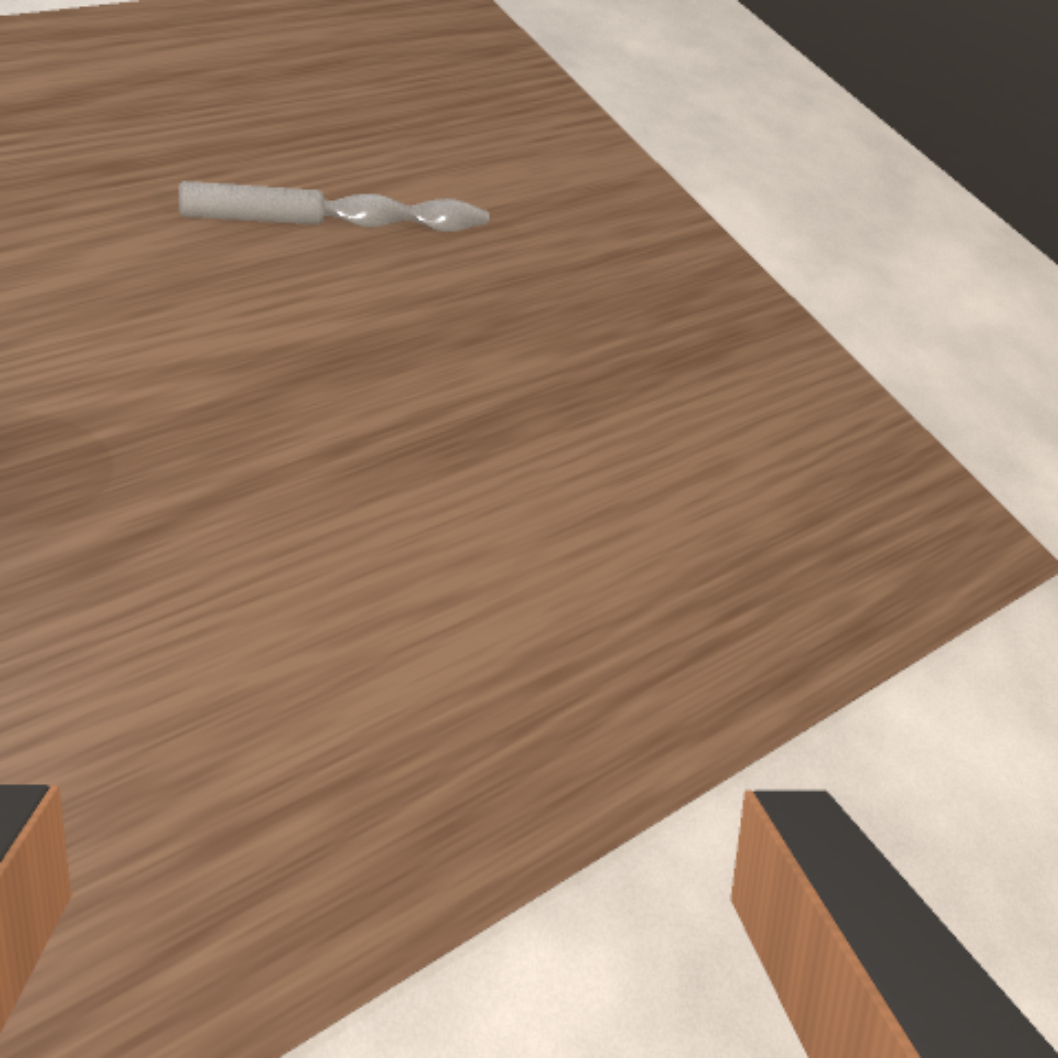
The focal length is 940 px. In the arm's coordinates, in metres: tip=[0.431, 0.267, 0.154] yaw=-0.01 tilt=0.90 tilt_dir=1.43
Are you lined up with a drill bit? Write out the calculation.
Drill bit: pixel (316, 210)
Where the gripper would land if it went straight down: (300, 1019)
Gap right in the picture ≈ -0.013 m
Gap up in the picture ≈ 0.253 m
Picture right, in the arm's axes = (cos(yaw), sin(yaw)) = (cos(-0.01), sin(-0.01)) = (1.000, -0.010)
Picture up, in the arm's axes = (-sin(yaw), cos(yaw)) = (0.010, 1.000)
Move = gap right × picture right + gap up × picture up = -0.013 × (1.000, -0.010) + 0.253 × (0.010, 1.000) = (-0.010, 0.253) m
Goal = tip + move = (0.431, 0.267) + (-0.010, 0.253) = (0.421, 0.520) m
Length of the move = √((-0.010)² + 0.253²) = 0.253 m
Lined up (within 0.02 m)? 0.253 ≥ 0.02, so no
